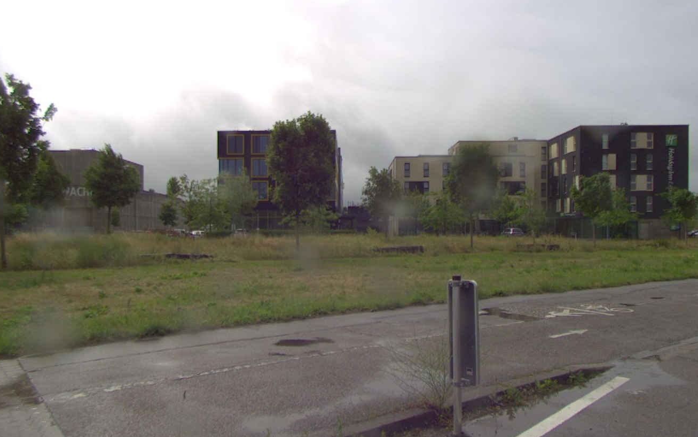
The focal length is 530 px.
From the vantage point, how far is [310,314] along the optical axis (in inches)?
326

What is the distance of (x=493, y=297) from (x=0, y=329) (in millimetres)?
8440

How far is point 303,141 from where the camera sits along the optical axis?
2558 centimetres

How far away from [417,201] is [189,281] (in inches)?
2398

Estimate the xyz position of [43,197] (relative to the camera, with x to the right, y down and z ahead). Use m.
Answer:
(-23.73, -1.58, 39.98)

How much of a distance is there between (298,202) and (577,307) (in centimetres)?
1804

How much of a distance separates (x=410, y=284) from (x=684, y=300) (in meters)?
5.31

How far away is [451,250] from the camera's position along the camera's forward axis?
30.7m

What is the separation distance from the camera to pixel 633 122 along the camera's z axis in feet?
262

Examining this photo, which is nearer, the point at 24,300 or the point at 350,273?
the point at 24,300

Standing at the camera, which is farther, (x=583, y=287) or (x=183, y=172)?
(x=183, y=172)

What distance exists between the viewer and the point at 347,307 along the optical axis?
899 centimetres

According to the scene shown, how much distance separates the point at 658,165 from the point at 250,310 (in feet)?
282

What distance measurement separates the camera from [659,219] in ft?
262

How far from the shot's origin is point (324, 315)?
839 cm

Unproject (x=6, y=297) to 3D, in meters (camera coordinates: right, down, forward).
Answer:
(-6.85, 1.51, 10.23)

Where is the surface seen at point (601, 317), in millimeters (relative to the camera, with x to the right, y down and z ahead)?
(3971, 1512, 8550)

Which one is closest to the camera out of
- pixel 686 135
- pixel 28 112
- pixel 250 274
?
pixel 250 274

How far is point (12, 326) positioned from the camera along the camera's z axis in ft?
22.4

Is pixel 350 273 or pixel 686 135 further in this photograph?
pixel 686 135

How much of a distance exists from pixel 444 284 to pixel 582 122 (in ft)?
252

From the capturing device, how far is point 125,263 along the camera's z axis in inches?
778

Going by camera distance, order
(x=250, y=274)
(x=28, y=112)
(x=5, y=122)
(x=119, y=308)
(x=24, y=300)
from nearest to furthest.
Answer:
(x=119, y=308), (x=24, y=300), (x=250, y=274), (x=5, y=122), (x=28, y=112)
